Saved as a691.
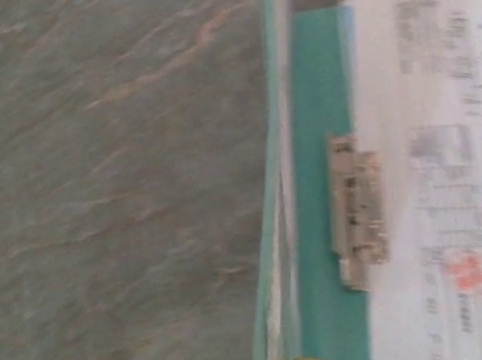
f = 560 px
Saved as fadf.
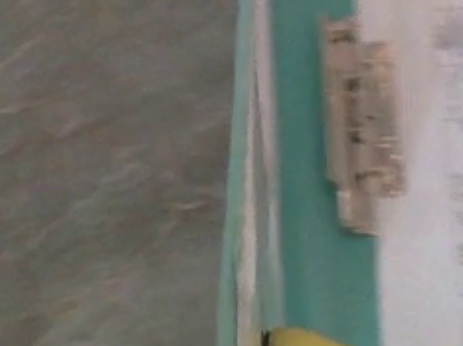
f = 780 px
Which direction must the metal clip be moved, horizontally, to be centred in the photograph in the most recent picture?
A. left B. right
A

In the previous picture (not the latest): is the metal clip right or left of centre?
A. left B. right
B

